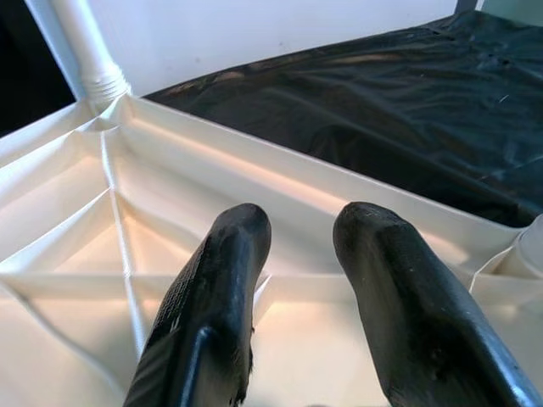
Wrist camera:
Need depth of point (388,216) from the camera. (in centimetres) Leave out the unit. 8.2
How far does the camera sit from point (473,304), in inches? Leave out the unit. 2.3
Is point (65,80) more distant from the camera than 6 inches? Yes.
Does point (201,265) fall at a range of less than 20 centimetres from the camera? Yes.
